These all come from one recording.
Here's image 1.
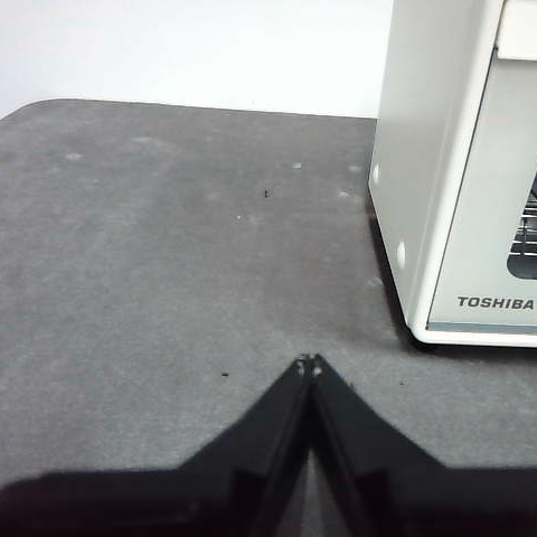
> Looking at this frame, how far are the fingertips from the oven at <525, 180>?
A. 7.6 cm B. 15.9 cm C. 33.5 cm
B
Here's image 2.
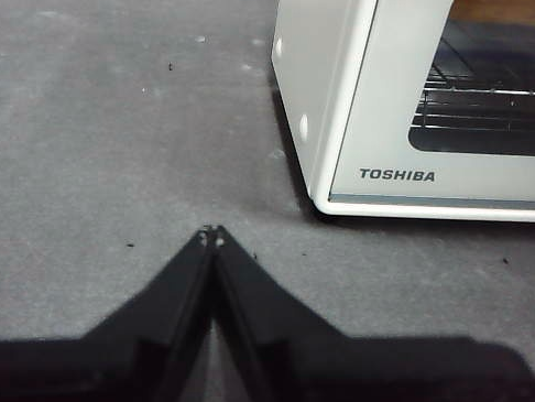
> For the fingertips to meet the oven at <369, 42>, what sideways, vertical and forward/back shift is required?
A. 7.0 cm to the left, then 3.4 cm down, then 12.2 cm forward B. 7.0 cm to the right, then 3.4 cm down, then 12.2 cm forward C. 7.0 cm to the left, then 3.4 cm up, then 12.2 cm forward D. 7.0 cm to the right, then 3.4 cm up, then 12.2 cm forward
D
